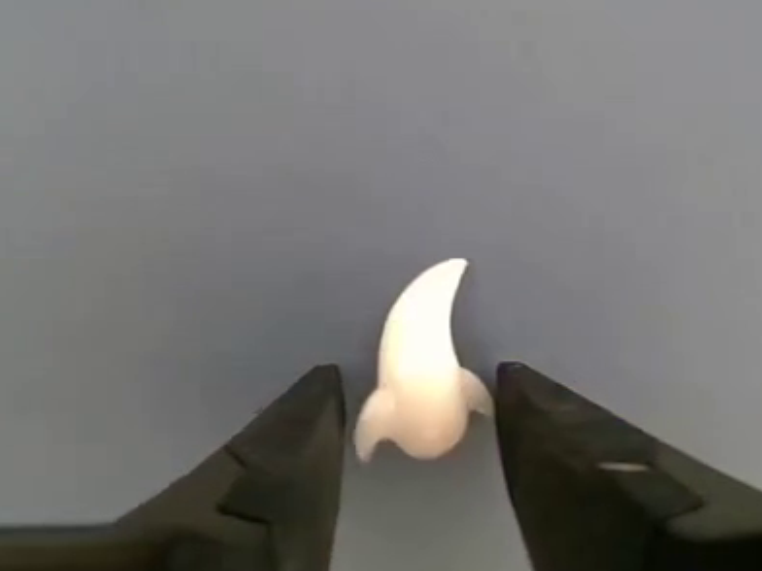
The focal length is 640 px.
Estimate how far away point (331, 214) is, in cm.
9.8
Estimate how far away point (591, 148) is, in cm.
10.0
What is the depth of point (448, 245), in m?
0.100
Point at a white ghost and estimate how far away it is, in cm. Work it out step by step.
Location: (422, 401)
Edge pixels: (400, 293), (429, 458)
Size in the image = sqrt((429 - 400)**2 + (458 - 293)**2) = 168 px
Physical size ~ 2.7 cm
Distance = focal length * physical size / size in the image = 640 * 2.7 / 168 = 10.3 cm
